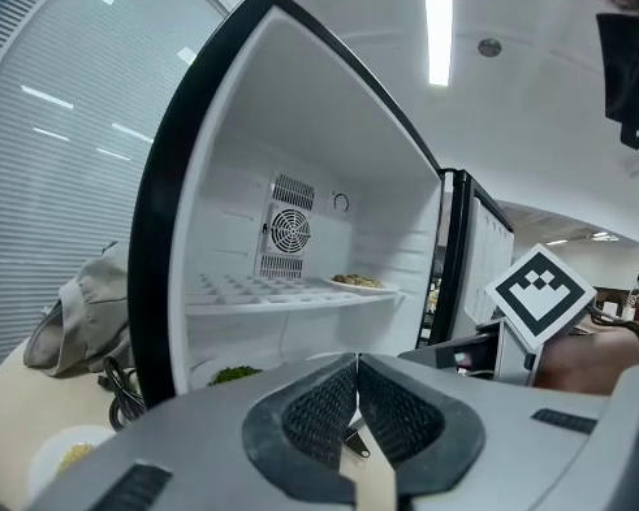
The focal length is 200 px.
the camera and the point at 346,340 more than 1 m apart? (yes/no)
Answer: no
Estimate the camera's range to the point at 214,325. Give it in metres. Answer in a sentence.
Answer: From where the picture was taken, the point at 214,325 is about 0.300 m away.
Please give distance of the point at 392,263 from the point at 465,143. Give it in metres. Answer in a sentence.
Answer: A straight line from the point at 392,263 to the point at 465,143 would be 2.775 m long.
closest to cam between the point at 465,143 and the point at 513,369? Answer in a sentence.
Answer: Weighing the point at 465,143 against the point at 513,369 for camera distance, the nearer is the point at 513,369.
What's the depth to the point at 208,272? Give it in metres. Answer in a sentence.
Answer: The depth of the point at 208,272 is 0.288 m.
